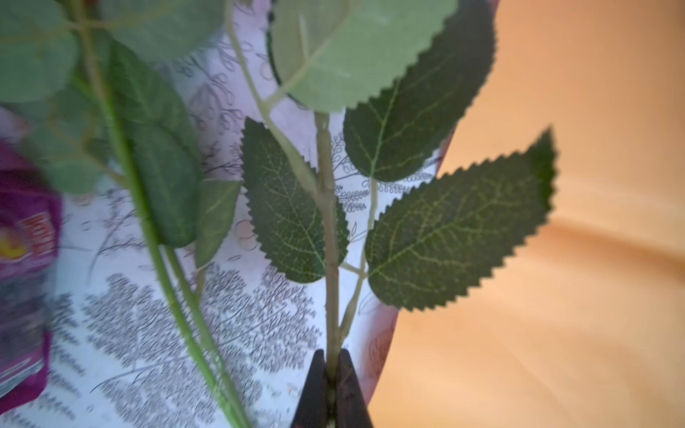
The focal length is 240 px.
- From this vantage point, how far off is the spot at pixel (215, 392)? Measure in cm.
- Close to 14.1 centimetres.
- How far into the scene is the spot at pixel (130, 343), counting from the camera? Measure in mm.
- 140 millimetres, roughly.
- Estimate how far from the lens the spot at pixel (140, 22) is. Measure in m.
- 0.099 metres or so.
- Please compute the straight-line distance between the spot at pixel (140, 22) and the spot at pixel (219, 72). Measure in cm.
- approx 3.5 centimetres
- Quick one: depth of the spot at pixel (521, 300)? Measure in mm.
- The spot at pixel (521, 300) sits about 110 millimetres away.
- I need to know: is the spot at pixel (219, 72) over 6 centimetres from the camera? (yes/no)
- yes
